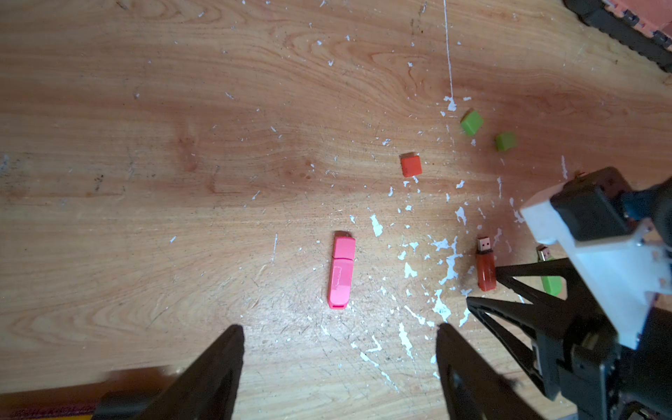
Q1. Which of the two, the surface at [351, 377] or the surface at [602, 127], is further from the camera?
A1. The surface at [602, 127]

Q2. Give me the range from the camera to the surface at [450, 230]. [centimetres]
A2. 24.3 cm

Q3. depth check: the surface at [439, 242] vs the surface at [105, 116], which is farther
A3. The surface at [439, 242]

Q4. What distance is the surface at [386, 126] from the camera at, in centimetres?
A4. 22.2 cm

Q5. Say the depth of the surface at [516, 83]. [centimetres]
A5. 26.4 cm

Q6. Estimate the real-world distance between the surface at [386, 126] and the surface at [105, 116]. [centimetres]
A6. 21.7 cm

